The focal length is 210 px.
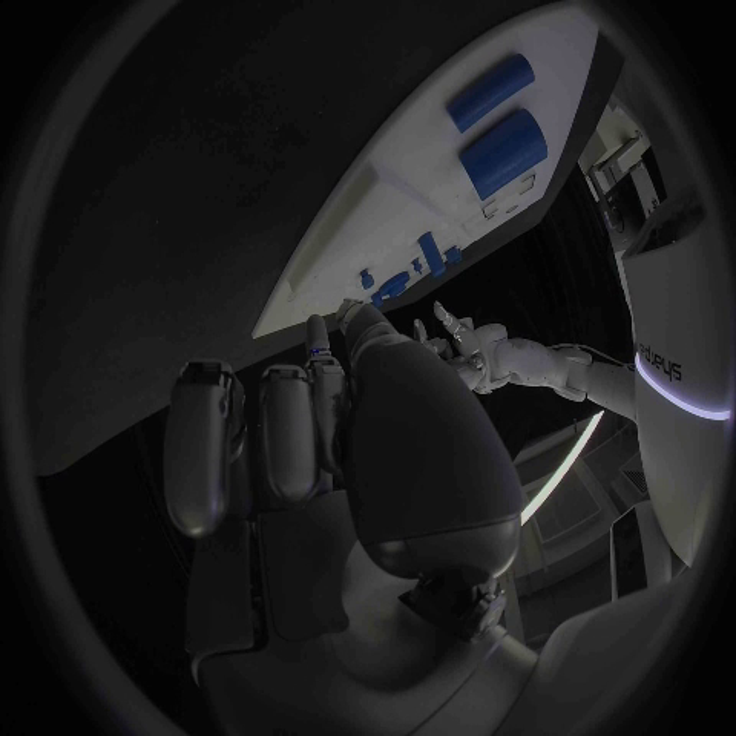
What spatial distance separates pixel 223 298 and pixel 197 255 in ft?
0.185

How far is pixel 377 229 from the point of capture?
144 mm

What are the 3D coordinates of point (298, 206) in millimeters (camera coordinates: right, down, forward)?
(-41, -82, 112)

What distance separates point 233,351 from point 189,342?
0.311 feet

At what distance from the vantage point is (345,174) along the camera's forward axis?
0.341 feet

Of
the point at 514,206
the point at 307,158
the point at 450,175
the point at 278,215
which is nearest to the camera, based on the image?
the point at 307,158

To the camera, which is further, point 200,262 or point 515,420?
point 515,420

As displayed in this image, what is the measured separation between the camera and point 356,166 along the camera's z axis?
9.8 cm

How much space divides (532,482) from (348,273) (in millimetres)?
2330

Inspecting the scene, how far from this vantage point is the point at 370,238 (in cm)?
15.2

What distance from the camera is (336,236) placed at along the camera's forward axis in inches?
4.97

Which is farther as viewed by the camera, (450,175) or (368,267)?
(368,267)

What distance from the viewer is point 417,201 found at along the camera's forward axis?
0.135 m

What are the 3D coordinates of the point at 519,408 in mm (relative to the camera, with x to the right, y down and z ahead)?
(895, 192, 974)

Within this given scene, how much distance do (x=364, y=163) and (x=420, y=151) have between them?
41 mm

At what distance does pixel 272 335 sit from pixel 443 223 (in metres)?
0.259

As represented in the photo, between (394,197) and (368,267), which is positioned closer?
(394,197)

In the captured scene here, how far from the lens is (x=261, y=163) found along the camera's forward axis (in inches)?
2.85

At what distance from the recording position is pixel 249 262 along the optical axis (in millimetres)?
131

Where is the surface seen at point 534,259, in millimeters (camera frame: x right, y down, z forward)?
(1152, -577, 1028)

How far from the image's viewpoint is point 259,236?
0.380ft

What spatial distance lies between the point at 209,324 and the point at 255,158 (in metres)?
0.143

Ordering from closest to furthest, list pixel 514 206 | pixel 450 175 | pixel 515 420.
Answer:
pixel 450 175 → pixel 514 206 → pixel 515 420
